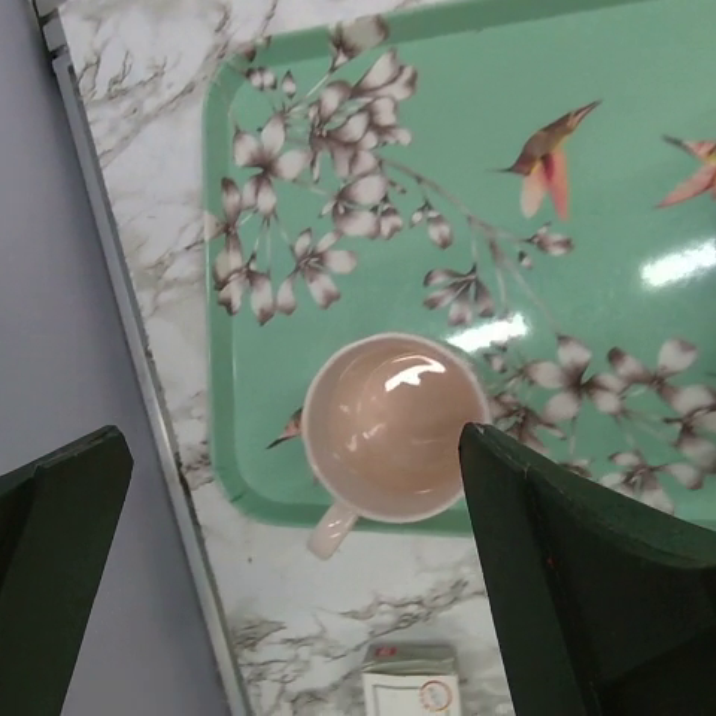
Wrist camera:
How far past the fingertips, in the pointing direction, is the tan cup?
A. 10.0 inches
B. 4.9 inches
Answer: B
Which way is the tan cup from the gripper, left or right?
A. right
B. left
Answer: A
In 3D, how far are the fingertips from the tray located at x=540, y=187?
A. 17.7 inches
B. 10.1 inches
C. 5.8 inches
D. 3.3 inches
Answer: B
